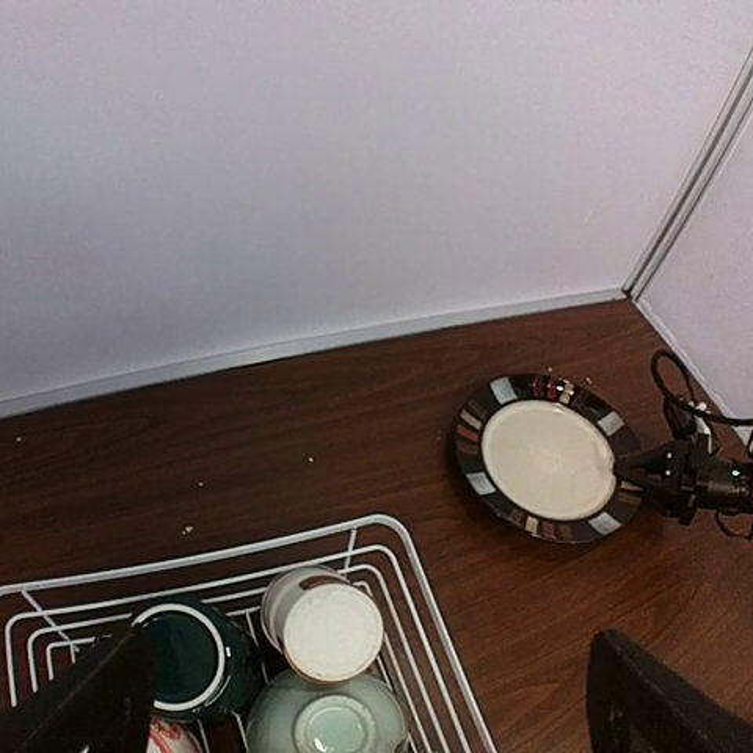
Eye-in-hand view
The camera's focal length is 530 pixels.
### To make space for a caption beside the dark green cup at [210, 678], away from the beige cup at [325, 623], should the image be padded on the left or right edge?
left

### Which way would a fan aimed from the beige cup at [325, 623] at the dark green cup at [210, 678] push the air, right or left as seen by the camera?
left

